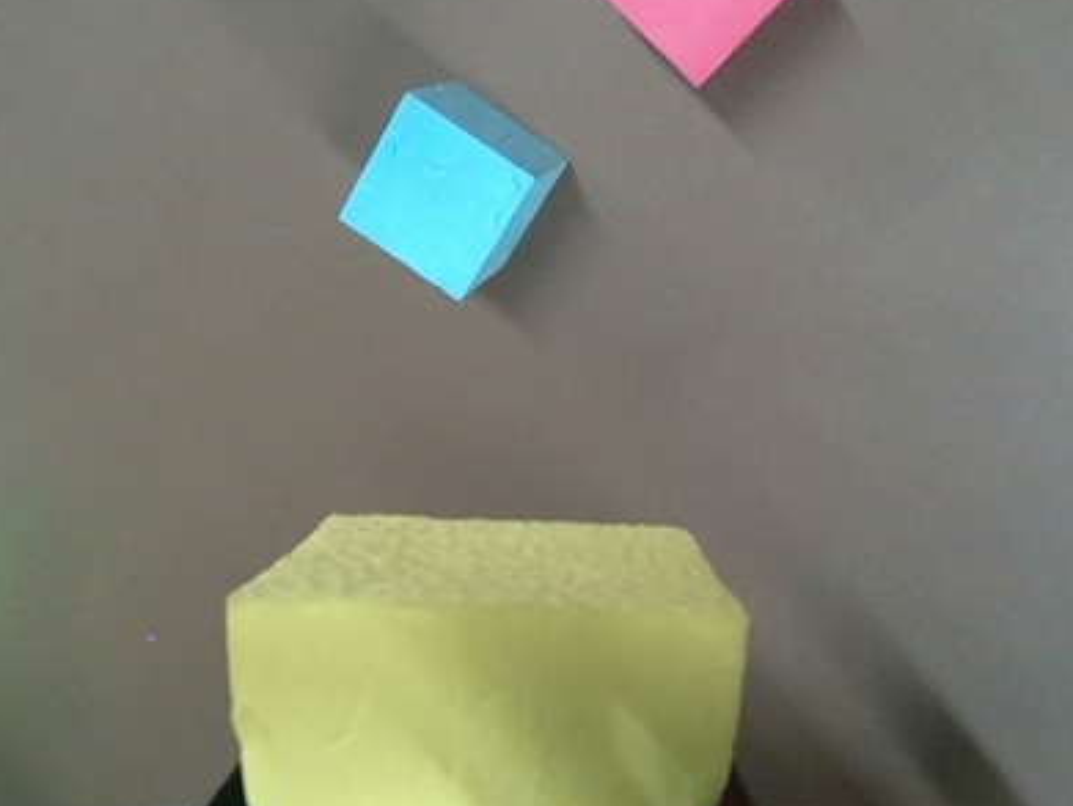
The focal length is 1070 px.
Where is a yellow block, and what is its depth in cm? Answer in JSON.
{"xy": [485, 713], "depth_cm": 12.4}
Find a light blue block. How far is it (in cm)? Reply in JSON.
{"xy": [449, 196], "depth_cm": 41.1}
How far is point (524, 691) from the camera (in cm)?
12.4
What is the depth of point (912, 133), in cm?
42.6
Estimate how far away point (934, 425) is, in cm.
46.1
